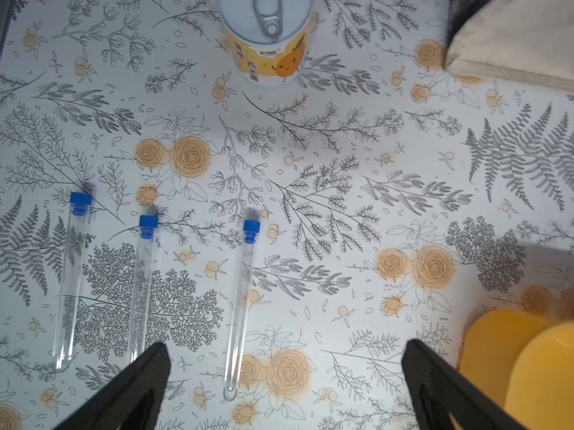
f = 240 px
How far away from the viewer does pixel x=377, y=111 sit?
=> The depth is 24.2 centimeters.
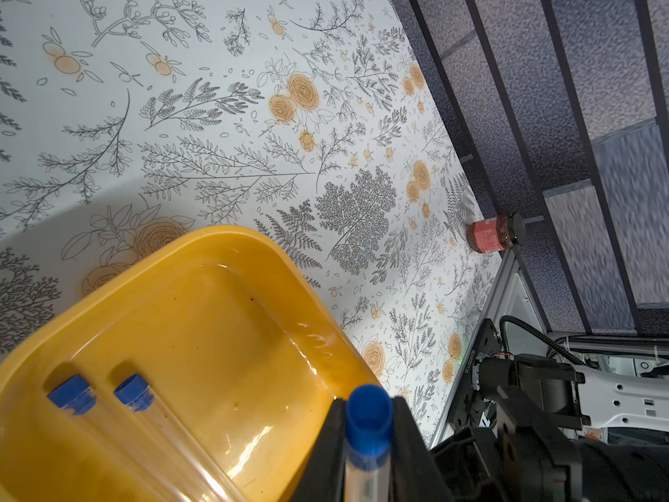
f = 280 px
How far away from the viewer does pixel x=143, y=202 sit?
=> The depth is 22.8 centimeters.
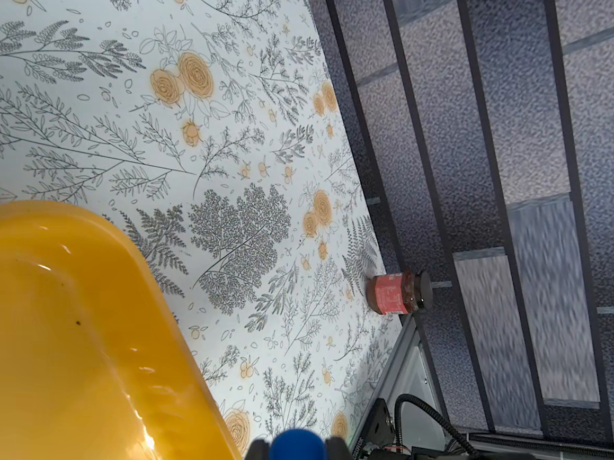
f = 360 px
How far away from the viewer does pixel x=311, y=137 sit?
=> The depth is 48.5 centimeters.
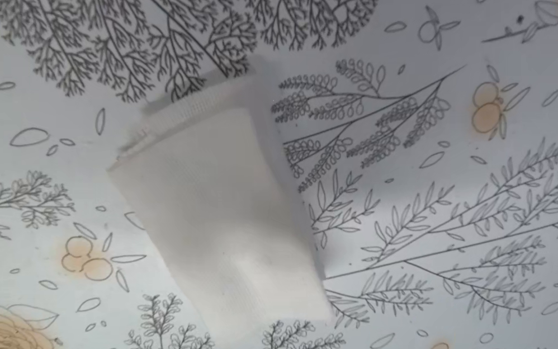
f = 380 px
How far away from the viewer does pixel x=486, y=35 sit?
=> The depth is 12.5 centimeters.
